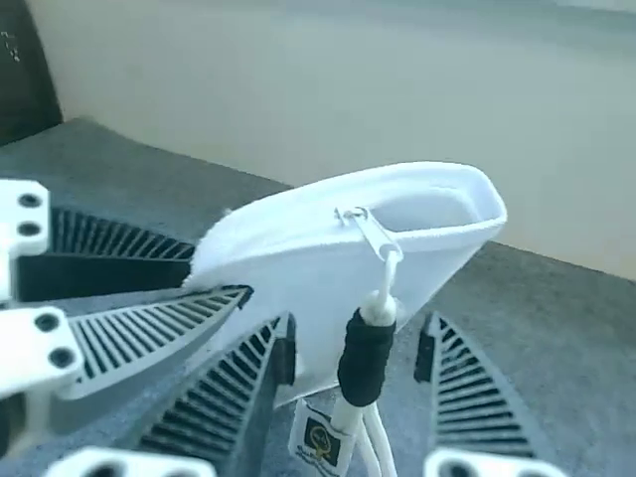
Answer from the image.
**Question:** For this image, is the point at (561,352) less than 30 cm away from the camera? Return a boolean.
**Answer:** false

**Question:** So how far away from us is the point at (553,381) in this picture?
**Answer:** roughly 35 cm

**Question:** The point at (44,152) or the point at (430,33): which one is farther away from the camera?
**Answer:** the point at (44,152)

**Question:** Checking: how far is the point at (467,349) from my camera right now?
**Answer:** roughly 11 cm

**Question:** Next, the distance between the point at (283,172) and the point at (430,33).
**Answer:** roughly 24 cm

